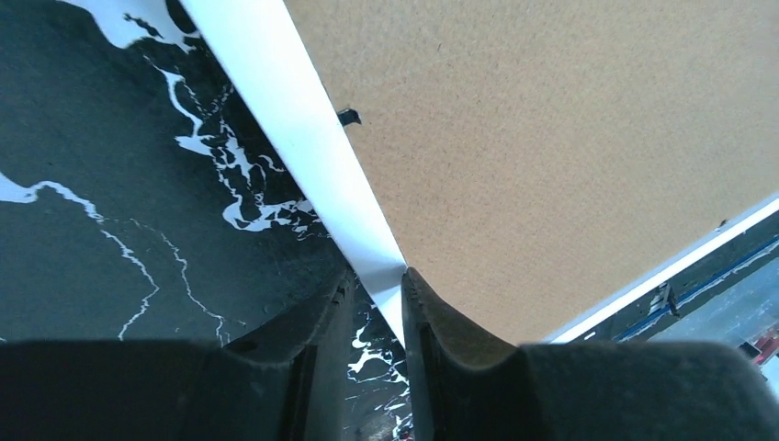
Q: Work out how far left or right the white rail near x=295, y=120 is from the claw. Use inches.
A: left by 0.8 inches
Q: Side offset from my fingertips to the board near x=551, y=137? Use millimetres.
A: right by 65 millimetres
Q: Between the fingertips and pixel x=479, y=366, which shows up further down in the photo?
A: pixel x=479, y=366
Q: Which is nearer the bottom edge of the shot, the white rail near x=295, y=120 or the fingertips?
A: the fingertips
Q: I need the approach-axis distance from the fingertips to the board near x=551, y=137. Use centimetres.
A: about 3.6 centimetres
